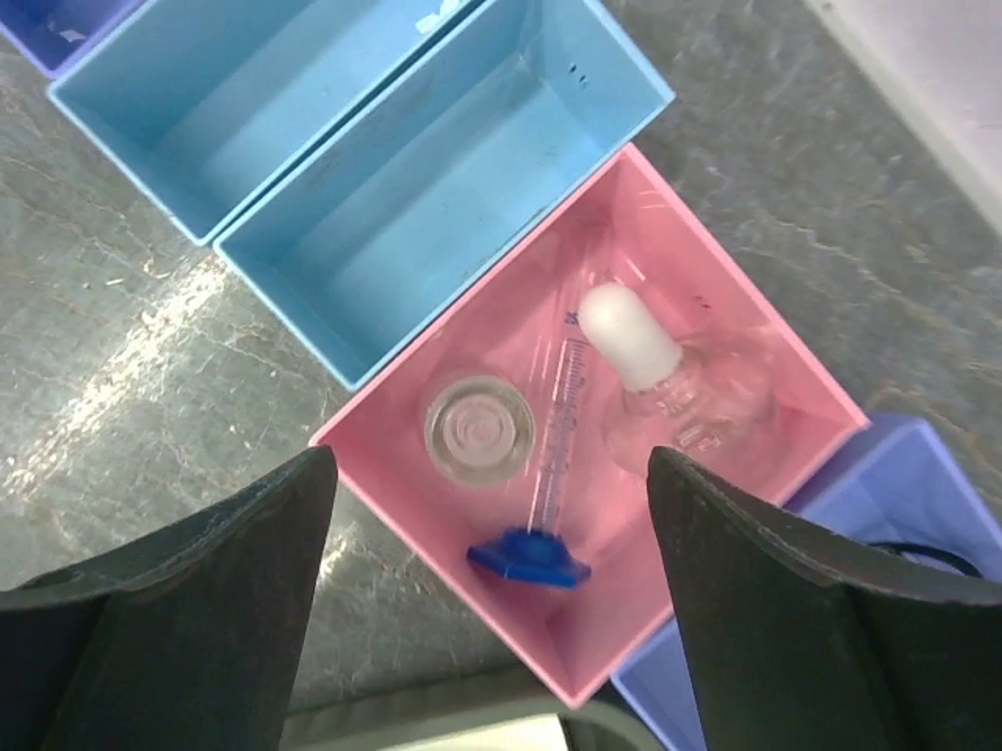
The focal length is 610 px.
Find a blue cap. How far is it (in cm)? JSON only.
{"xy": [529, 556], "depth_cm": 26.4}
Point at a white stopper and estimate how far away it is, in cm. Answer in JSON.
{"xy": [617, 321], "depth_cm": 24.7}
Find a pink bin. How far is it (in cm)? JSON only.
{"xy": [623, 218], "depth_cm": 28.0}
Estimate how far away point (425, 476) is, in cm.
29.5
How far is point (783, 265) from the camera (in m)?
0.319
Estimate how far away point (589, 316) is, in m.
0.250
